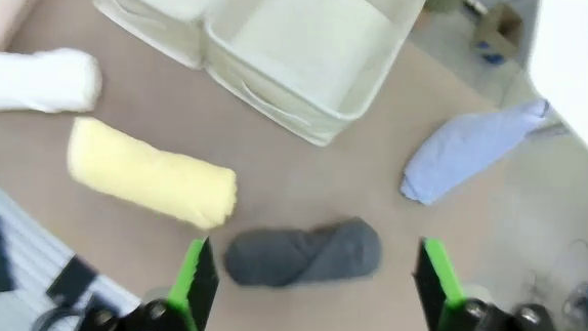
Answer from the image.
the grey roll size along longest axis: 209 millimetres
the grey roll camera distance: 452 millimetres
